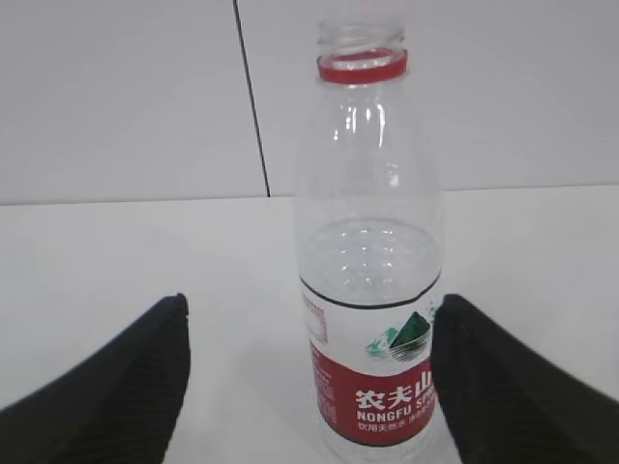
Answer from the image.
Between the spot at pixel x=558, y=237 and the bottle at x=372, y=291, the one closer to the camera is the bottle at x=372, y=291.
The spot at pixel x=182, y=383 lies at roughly 11 centimeters from the camera.
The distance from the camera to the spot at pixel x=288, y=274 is 42 centimeters.
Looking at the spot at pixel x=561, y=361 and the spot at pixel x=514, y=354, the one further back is the spot at pixel x=561, y=361.
